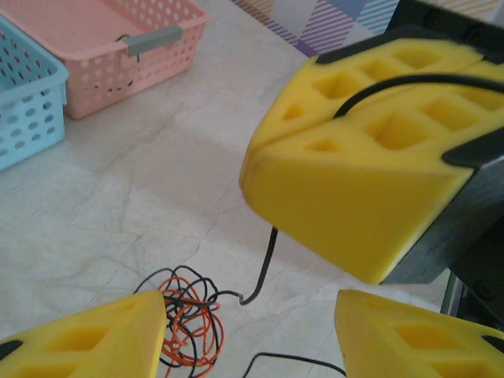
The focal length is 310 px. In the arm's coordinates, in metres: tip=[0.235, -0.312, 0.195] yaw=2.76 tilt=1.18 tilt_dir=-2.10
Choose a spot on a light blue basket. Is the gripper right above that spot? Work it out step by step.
Light blue basket: pixel (28, 104)
Where the gripper would land: (250, 307)
Gap right in the picture ≈ -0.149 m
Gap up in the picture ≈ 0.177 m
Picture right, in the arm's axes = (cos(yaw), sin(yaw)) = (cos(2.76), sin(2.76)) = (-0.928, 0.372)
Picture up, in the arm's axes = (-sin(yaw), cos(yaw)) = (-0.372, -0.928)
Move = gap right · picture right + gap up · picture up = -0.149 · (-0.928, 0.372) + 0.177 · (-0.372, -0.928) = (0.072, -0.220) m
Target = tip + move = (0.235, -0.312) + (0.072, -0.220) = (0.307, -0.532) m
Distance to move = √(0.072² + (-0.220)²) = 0.231 m
Lined up (within 0.02 m)? 0.231 ≥ 0.02, so no
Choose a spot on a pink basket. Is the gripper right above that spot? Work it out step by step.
Pink basket: pixel (118, 46)
Where the gripper would land: (250, 307)
Gap right in the picture ≈ -0.102 m
Gap up in the picture ≈ 0.262 m
Picture right, in the arm's axes = (cos(yaw), sin(yaw)) = (cos(2.76), sin(2.76)) = (-0.928, 0.372)
Picture up, in the arm's axes = (-sin(yaw), cos(yaw)) = (-0.372, -0.928)
Move = gap right · picture right + gap up · picture up = -0.102 · (-0.928, 0.372) + 0.262 · (-0.372, -0.928) = (-0.003, -0.281) m
Target = tip + move = (0.235, -0.312) + (-0.003, -0.281) = (0.232, -0.593) m
Distance to move = √((-0.003)² + (-0.281)²) = 0.281 m
Lined up (within 0.02 m)? 0.281 ≥ 0.02, so no
